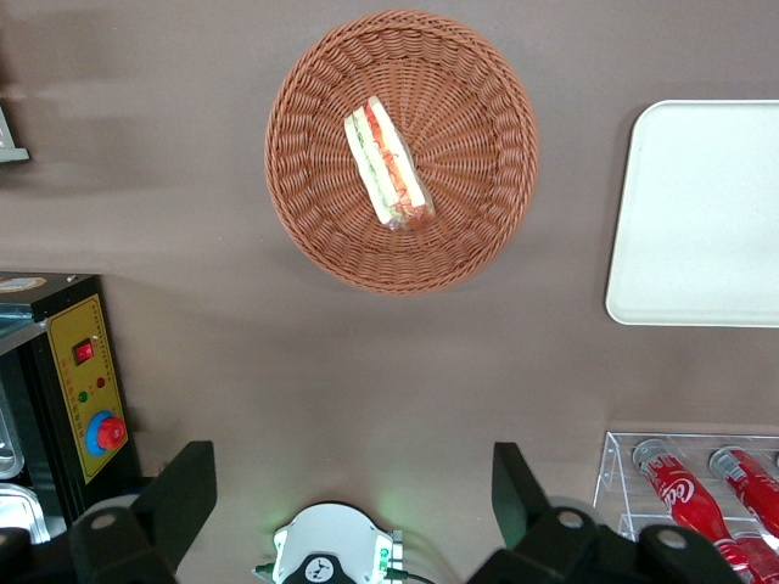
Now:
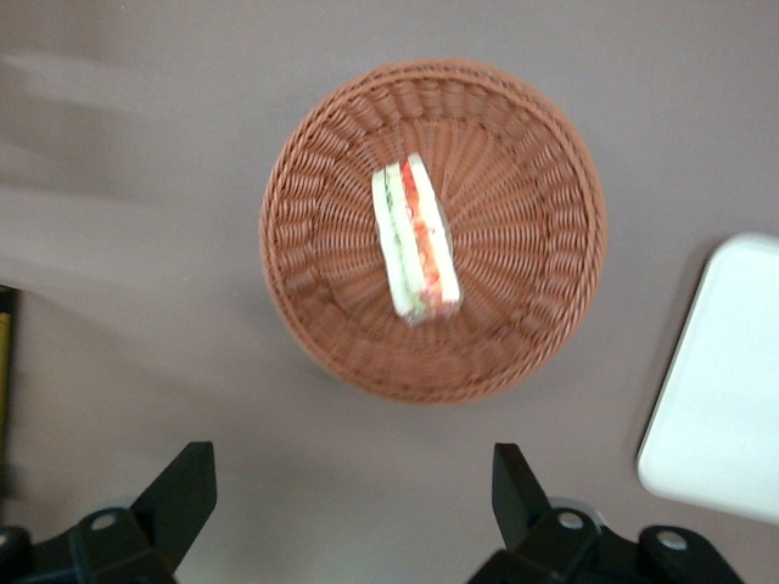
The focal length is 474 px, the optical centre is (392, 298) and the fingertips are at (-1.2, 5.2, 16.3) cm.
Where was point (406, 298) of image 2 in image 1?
[386, 211]
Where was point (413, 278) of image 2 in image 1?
[388, 195]
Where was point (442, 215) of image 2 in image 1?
[402, 141]
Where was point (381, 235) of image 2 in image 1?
[359, 167]
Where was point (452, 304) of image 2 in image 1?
[421, 209]
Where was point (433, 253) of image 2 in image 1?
[400, 172]
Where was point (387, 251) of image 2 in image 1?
[366, 179]
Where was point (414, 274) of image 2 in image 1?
[388, 192]
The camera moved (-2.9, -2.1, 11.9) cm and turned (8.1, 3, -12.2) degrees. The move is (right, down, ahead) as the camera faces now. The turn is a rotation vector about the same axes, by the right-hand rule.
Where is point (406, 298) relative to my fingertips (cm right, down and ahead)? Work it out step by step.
In image 1: (386, 211)
Lens distortion: small
Without the rotation = (386, 211) rotated by (-8.1, -3, 12.2) degrees = (373, 276)
Disparity in x = 373 - 406 = -33 px
Pixels from centre = 373 - 392 = -19 px
Depth = (focal length * move right - pixels from centre * move ahead) / disparity = (474 * (-2.9) - (-19) * 11.9) / (-33) = (-1374.6 - (-226.1)) / (-33) = -1148.5 / (-33) = 34.8 cm
Right of the camera = (x - centre x) * depth / focal length = (406 - 392) * 34.8 / 474 = 1.0 cm
Down from the camera = (y - centre y) * depth / focal length = (298 - 298) * 34.8 / 474 = 0.0 cm
From the fingertips = (right, down, depth) - fingertips = (1.0, 0.0, 34.8) - (-1.2, 5.2, 16.3) = (2.2, -5.2, 18.5) cm
If I closed now, would that point be between the fingertips? no
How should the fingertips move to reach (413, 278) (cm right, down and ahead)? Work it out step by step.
In image 1: (388, 195)
Lens distortion: small
Without the rotation = (388, 195) rotated by (-8.1, -3, 12.2) degrees = (378, 262)
Disparity in x = 378 - 413 = -35 px
Pixels from centre = 378 - 392 = -14 px
Depth = (focal length * move right - pixels from centre * move ahead) / disparity = (474 * (-2.9) - (-14) * 11.9) / (-35) = (-1374.6 - (-166.6)) / (-35) = -1208 / (-35) = 34.5 cm
Right of the camera = (x - centre x) * depth / focal length = (413 - 392) * 34.5 / 474 = 1.5 cm
Down from the camera = (y - centre y) * depth / focal length = (278 - 298) * 34.5 / 474 = -1.5 cm
From the fingertips = (right, down, depth) - fingertips = (1.5, -1.5, 34.5) - (-1.2, 5.2, 16.3) = (2.7, -6.7, 18.2) cm
If I closed now, would that point be between the fingertips? no
